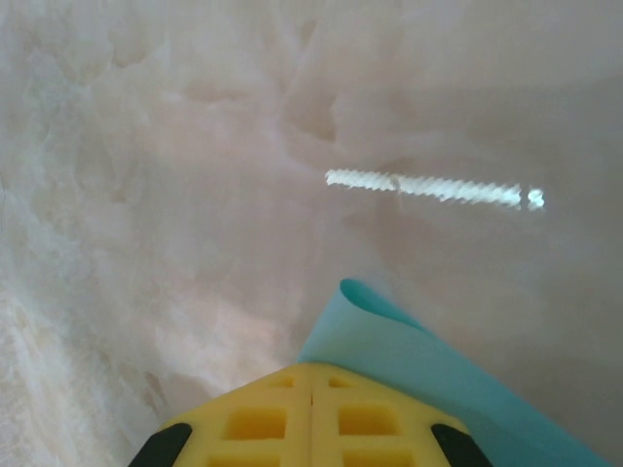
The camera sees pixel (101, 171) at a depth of 13.7 centimetres.
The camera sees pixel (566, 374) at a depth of 6.4 centimetres.
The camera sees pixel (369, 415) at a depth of 7.1 centimetres.
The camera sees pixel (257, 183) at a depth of 9.5 centimetres.
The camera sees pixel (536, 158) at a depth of 6.1 centimetres.
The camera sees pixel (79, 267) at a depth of 16.1 centimetres.
